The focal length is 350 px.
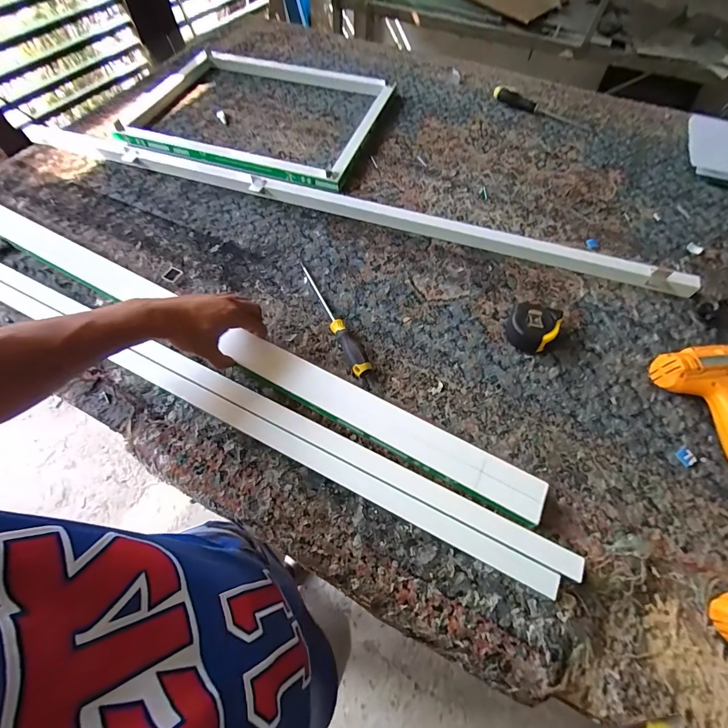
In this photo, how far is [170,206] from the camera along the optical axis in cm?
68.5

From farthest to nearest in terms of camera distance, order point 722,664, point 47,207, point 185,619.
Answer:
point 47,207 → point 722,664 → point 185,619

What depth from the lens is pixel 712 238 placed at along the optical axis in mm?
646

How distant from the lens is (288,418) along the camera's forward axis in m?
0.450

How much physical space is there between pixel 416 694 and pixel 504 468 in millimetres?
1039

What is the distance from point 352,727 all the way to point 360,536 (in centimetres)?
104.0

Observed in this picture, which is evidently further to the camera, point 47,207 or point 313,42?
point 313,42

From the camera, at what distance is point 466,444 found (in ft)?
1.438

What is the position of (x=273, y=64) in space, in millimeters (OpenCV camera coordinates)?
(-242, -803, 935)

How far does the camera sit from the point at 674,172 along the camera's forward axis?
29.02 inches

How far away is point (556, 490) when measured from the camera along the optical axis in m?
0.434

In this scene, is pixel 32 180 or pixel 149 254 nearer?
pixel 149 254

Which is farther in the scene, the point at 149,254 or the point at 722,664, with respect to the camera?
the point at 149,254

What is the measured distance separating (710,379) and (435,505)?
0.407 m

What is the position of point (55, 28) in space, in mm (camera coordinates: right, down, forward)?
(-1162, -1264, 1312)

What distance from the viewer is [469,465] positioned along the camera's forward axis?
42.7 cm

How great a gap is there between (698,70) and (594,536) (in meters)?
2.025

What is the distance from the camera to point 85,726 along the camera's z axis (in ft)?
0.605

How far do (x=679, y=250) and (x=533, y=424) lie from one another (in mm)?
474

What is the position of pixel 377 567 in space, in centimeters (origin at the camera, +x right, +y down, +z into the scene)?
(1.5, 22.9, 39.2)

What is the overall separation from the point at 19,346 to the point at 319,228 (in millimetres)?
470

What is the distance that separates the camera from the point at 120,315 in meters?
0.388

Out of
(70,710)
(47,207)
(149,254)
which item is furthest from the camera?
(47,207)
